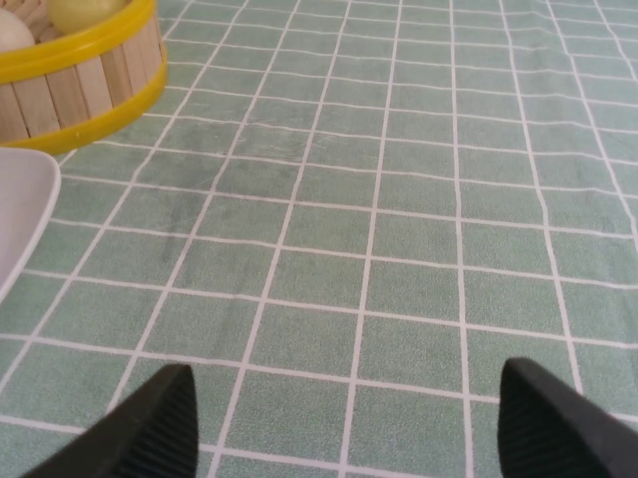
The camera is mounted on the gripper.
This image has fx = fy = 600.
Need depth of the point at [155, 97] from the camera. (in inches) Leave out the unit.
17.2

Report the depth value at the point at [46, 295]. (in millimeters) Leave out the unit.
293

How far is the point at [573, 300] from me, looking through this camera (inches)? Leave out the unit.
11.7

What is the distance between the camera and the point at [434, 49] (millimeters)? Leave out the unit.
515

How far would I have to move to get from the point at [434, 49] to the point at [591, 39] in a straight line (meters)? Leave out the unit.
0.144

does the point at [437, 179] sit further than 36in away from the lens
No

